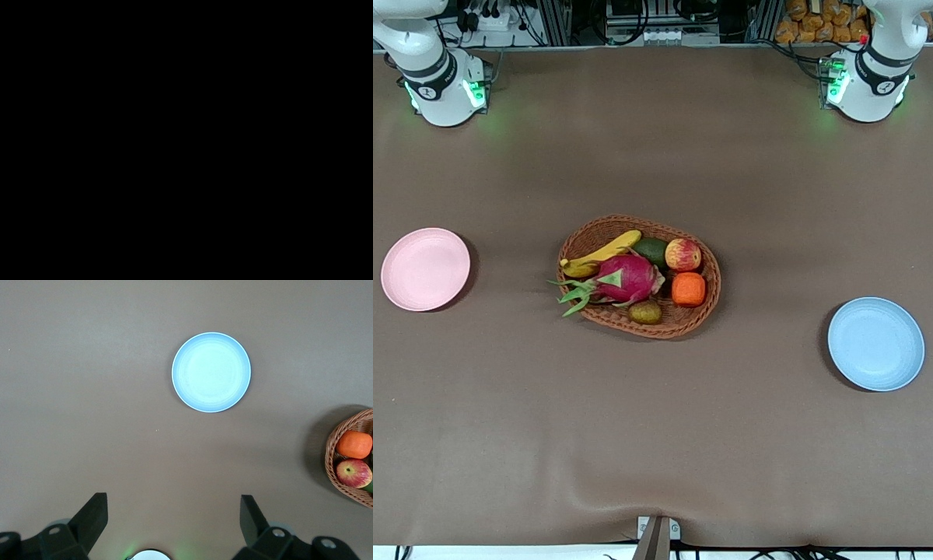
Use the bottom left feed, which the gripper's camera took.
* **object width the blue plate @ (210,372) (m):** 0.20
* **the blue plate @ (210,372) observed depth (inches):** 23
